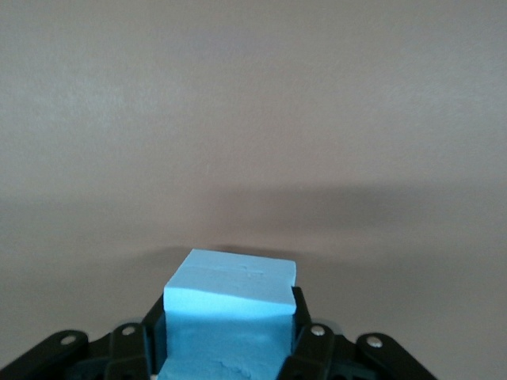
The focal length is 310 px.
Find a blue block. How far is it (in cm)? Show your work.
Position in the image: (230, 304)
Opposite edges: (165, 313), (292, 321)
Apparent size = √((292 - 165)² + (321 - 313)²) = 127 px
True size ≈ 5.4 cm
Depth = focal length × true size / apparent size = 310 × 5.4 / 127 = 13.2 cm
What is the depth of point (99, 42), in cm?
18.9
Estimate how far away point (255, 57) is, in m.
0.196
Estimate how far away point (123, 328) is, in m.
0.114
